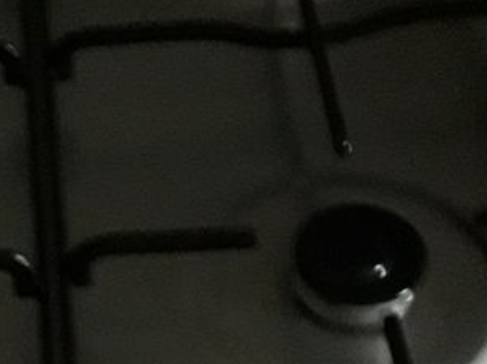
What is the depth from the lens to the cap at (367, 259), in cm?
48.4
